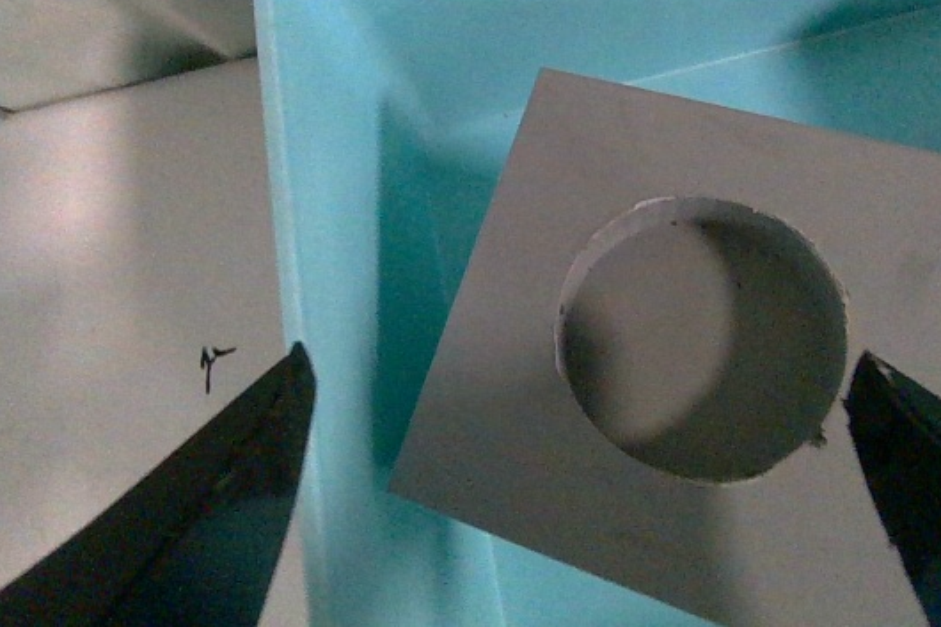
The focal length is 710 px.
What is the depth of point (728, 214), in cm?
13.3
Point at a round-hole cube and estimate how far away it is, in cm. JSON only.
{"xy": [698, 363], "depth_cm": 12.8}
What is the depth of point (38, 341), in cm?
24.1
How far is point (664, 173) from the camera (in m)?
0.137
